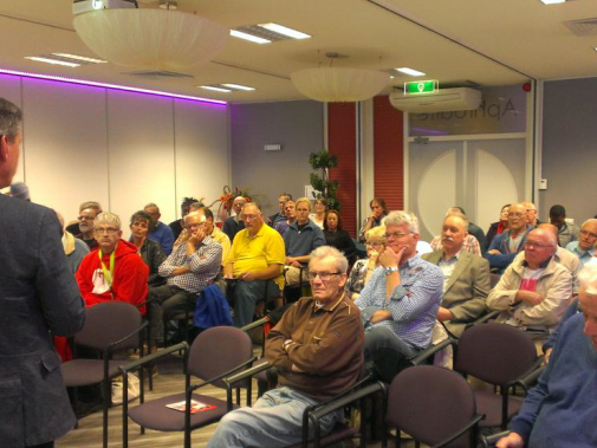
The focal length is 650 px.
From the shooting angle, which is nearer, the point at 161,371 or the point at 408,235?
the point at 408,235

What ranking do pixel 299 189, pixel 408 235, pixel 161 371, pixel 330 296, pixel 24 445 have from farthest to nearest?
pixel 299 189 → pixel 161 371 → pixel 408 235 → pixel 330 296 → pixel 24 445

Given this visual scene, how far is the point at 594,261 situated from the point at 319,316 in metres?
1.57

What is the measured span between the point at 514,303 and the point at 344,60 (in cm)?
434

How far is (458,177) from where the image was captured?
416 inches

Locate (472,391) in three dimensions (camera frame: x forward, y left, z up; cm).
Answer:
(265, -71, -69)

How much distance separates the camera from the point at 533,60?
25.4ft

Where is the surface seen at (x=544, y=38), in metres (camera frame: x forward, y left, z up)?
(6.41, -2.46, 1.86)

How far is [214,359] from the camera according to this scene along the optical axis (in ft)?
12.1

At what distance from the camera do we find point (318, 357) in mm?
3083

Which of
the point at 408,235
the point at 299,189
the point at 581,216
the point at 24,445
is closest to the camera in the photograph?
the point at 24,445

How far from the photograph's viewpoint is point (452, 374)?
271 cm

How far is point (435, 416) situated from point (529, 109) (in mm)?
7876

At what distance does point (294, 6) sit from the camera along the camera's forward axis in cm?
523

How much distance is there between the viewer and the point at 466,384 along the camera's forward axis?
267 centimetres

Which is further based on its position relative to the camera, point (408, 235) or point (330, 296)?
point (408, 235)

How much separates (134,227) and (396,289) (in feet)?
10.9

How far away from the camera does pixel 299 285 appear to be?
6908 millimetres

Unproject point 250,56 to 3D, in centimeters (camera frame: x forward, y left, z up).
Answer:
(749, 55, 191)

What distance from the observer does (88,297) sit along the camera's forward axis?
16.9 feet

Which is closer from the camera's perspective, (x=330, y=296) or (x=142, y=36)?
(x=330, y=296)

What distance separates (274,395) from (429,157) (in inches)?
323

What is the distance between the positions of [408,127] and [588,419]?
933 centimetres
